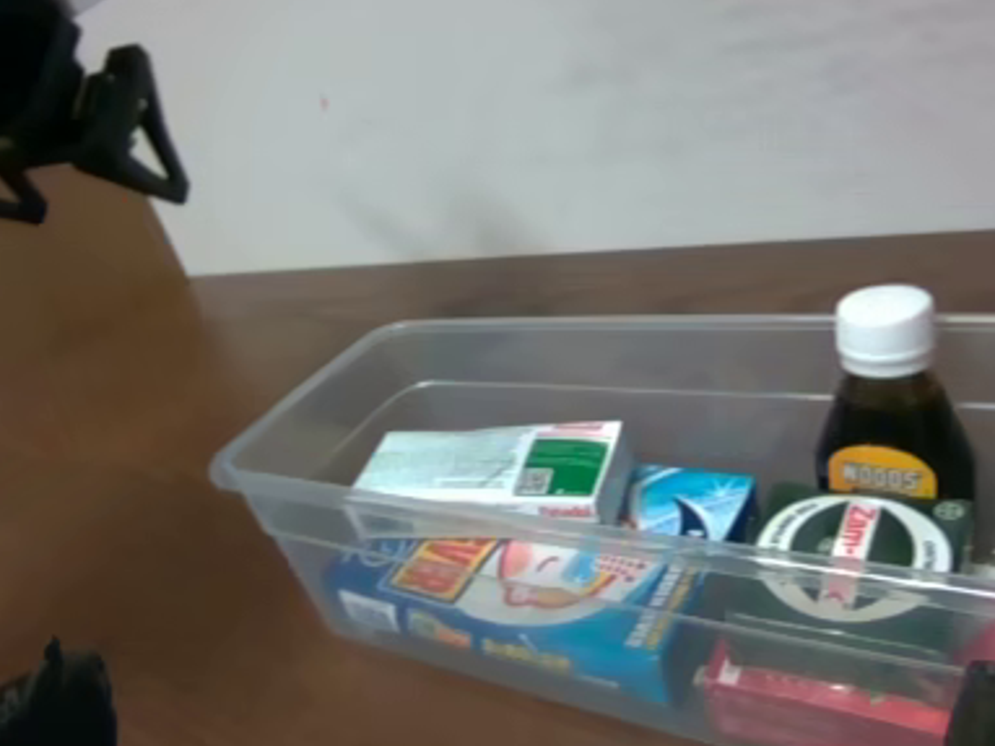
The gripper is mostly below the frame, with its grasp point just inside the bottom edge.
How far sideways must you move the gripper to be aligned with the bottle at (892, 450)?
[1] left: 12.0 centimeters
[2] right: 12.0 centimeters
Answer: [2]
Along the direction of approach, how far does the bottle at (892, 450) lie ahead of the tips?
[1] 31.8 centimeters
[2] 10.2 centimeters
[3] 18.0 centimeters
[4] 5.8 centimeters
Answer: [3]
Which one's closer to my fingers, the container at (713, 383) or the white cap at (887, 313)?
[1] the container
[2] the white cap
Answer: [2]
